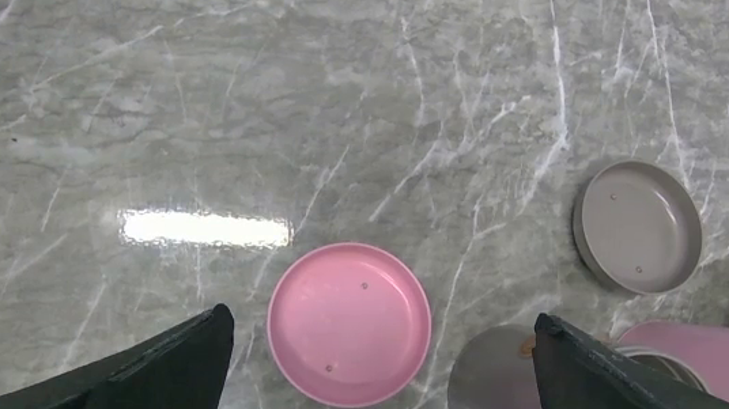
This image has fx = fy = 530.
how far till the fingertips are even with the grey tub at pixel <499, 408>
Use mm. A rough figure will do. Digits only.
=> 57
does the tool need to go right to center on the grey tub at pixel <499, 408>
=> yes
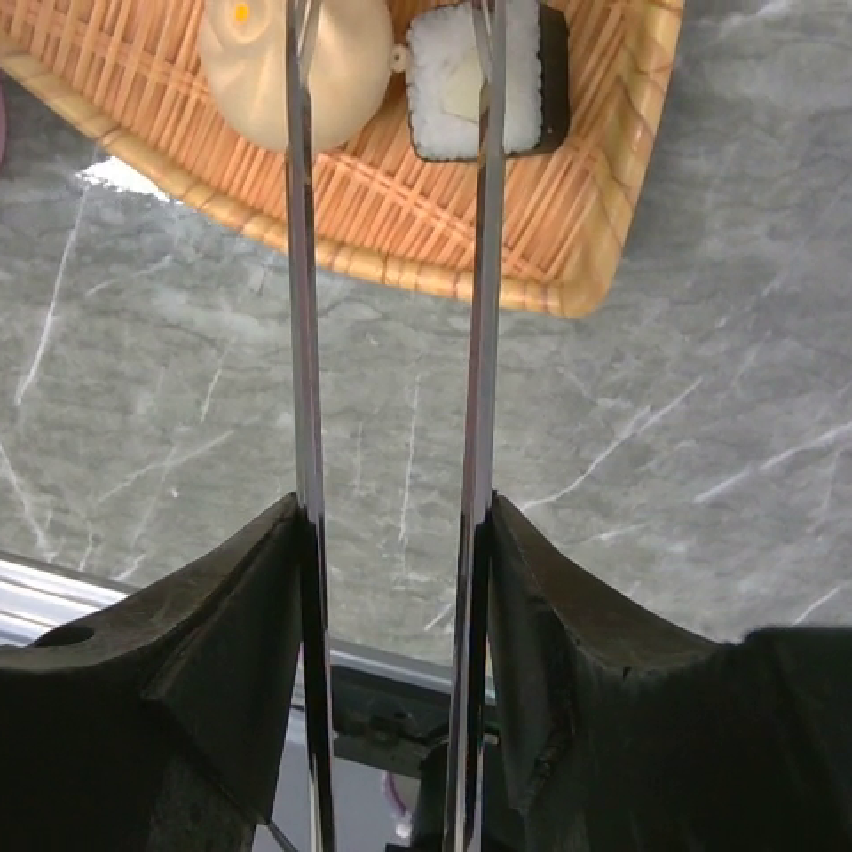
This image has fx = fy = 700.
how far till the fingertips are even with the orange woven tray at pixel <426, 205>
Use mm. A rough figure will do. Digits only.
=> 121
does the tool need to go right to center on the beige ball at pixel <347, 71>
=> no
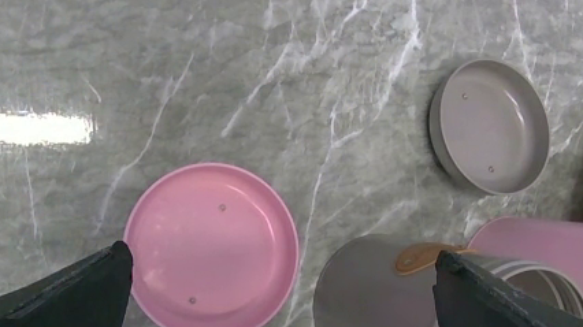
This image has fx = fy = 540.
how far till the fingertips are even with the pink lid at pixel <211, 253>
Use mm. A rough figure will do. Digits only.
=> 115
does the tool need to go right to center on the pink lid at pixel <211, 253>
=> no
